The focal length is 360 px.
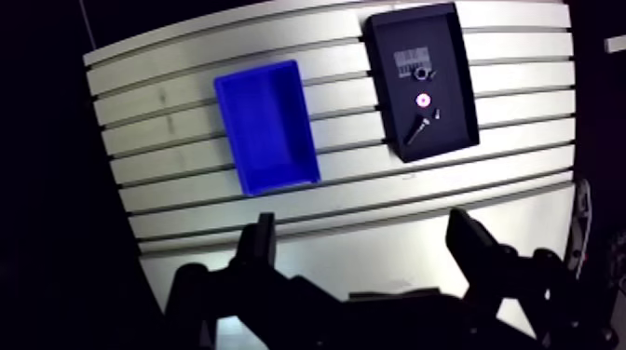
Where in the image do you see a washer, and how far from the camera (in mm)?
(421,100), 479 mm

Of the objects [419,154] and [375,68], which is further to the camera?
[419,154]

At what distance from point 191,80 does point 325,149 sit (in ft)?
0.72

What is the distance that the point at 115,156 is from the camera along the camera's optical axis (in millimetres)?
525

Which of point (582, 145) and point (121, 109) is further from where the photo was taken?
point (582, 145)

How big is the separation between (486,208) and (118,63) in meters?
0.62

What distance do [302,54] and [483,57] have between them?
0.27 m

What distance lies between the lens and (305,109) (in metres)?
0.42

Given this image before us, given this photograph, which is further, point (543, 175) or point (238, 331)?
point (238, 331)

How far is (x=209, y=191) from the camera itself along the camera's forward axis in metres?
0.53

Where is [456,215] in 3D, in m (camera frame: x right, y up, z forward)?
(0.074, -0.017, 0.157)

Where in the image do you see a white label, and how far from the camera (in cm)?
[409,60], 46.3 cm

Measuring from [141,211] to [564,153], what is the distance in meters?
0.74

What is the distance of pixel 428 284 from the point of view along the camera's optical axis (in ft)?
1.90

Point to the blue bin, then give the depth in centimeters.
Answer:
[265, 126], 49.8 centimeters

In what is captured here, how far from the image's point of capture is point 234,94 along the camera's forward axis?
479 millimetres

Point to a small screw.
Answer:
[435, 114]

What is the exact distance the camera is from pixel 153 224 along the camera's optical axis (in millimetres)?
553

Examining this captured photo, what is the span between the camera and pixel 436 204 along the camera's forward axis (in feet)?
1.78

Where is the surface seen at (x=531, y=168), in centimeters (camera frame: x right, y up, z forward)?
(39.6, 1.8, 51.8)

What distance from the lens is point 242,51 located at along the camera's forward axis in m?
0.47

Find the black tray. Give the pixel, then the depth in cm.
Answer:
(451, 87), 47.4 cm
